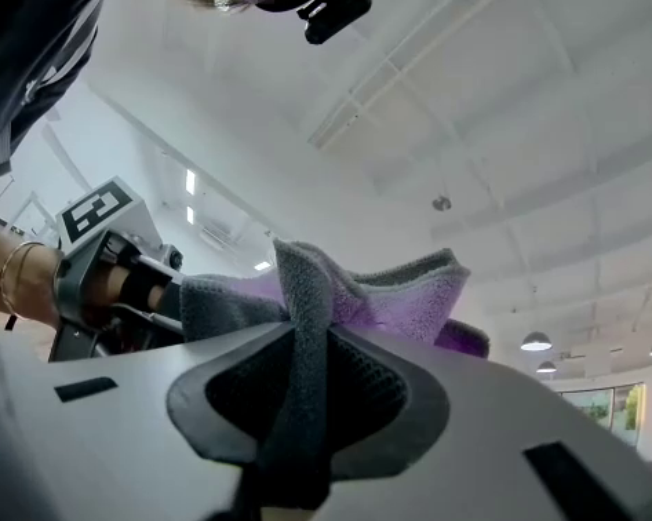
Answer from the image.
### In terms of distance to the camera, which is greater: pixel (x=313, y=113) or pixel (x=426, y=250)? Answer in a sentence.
Pixel (x=426, y=250) is further.

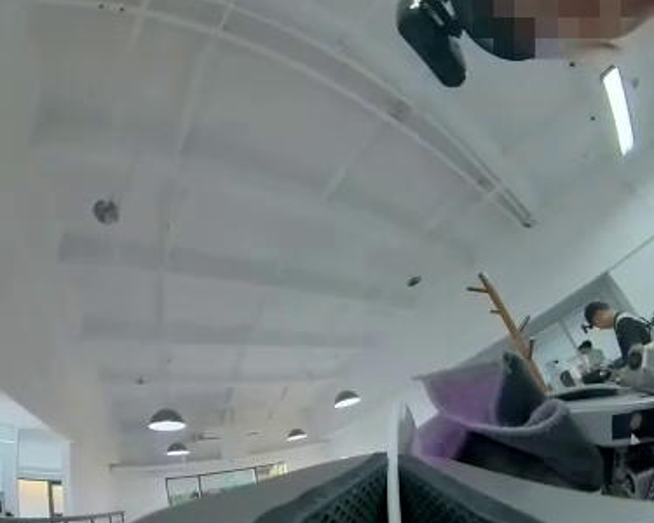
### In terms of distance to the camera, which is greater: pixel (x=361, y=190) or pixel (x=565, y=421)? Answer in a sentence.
Pixel (x=361, y=190) is further.

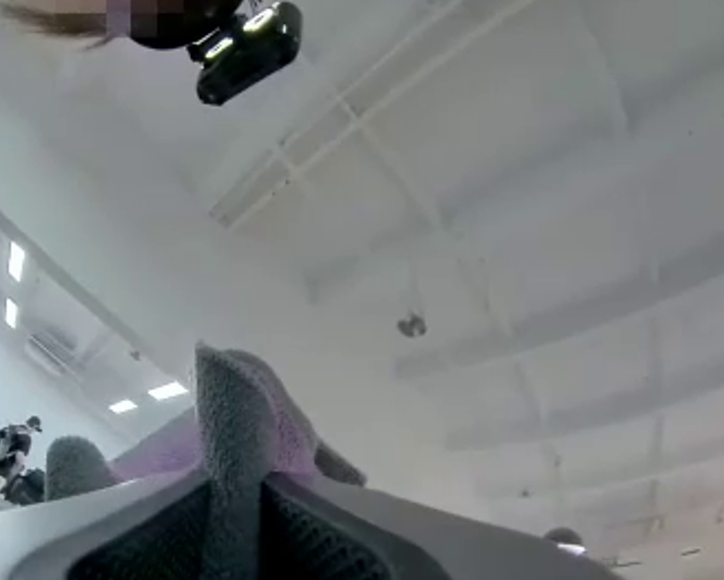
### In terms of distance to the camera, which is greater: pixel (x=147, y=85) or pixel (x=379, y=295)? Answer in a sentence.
Pixel (x=379, y=295) is further.

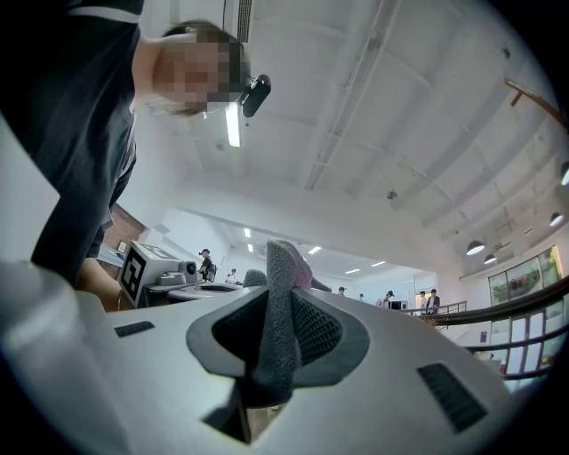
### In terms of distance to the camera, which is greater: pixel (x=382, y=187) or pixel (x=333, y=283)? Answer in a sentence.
Pixel (x=333, y=283) is further.

